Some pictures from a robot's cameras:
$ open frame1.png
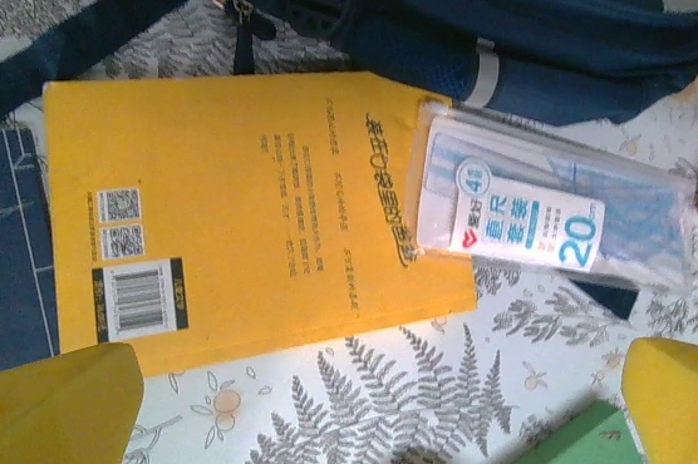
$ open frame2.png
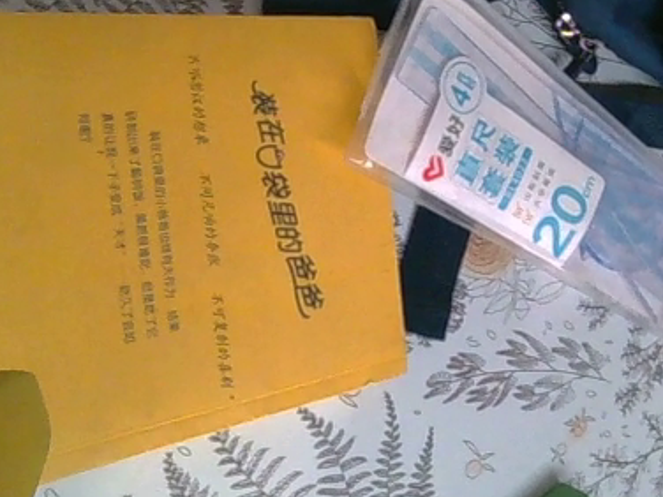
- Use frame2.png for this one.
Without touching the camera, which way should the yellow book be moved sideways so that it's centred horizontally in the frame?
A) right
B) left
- A)
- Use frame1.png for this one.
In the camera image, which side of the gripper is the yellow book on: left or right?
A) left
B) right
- A)
